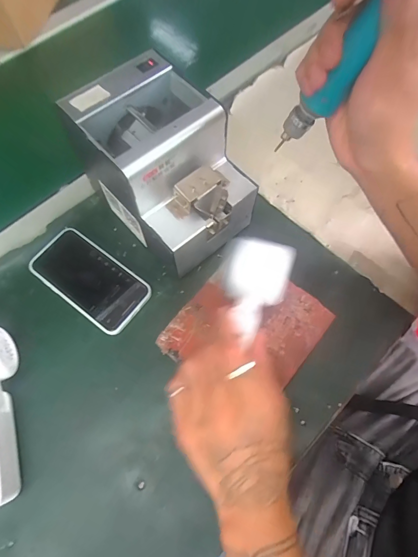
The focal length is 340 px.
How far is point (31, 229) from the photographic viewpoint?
44.3 cm

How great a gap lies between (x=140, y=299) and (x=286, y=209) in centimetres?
22.7

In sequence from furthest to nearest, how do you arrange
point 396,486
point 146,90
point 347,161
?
point 396,486 > point 146,90 > point 347,161

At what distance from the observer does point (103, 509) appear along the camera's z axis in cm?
33.2

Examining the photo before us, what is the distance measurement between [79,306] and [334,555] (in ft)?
1.427

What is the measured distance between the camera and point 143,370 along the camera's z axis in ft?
1.231

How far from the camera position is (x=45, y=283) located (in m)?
0.412

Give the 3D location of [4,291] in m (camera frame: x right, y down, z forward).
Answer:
(-0.248, 0.015, 0.415)

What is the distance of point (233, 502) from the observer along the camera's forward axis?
266mm

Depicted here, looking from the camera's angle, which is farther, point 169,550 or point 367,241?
point 367,241

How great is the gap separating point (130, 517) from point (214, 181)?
0.341 meters

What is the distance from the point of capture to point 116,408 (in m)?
0.363

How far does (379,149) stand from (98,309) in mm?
325

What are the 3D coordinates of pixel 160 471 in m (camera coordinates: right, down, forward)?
(-0.048, 0.192, 0.340)

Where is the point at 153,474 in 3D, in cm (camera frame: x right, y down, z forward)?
(-5.5, 19.4, 34.0)

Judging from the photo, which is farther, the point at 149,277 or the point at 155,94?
the point at 149,277

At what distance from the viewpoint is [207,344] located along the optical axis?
0.913 ft

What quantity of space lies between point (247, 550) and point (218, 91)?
1.982ft

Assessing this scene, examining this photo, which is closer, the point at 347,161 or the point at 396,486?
the point at 347,161

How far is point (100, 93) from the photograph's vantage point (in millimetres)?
350

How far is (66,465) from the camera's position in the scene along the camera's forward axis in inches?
13.68

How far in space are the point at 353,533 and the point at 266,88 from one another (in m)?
0.626

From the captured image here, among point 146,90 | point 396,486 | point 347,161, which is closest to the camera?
point 347,161
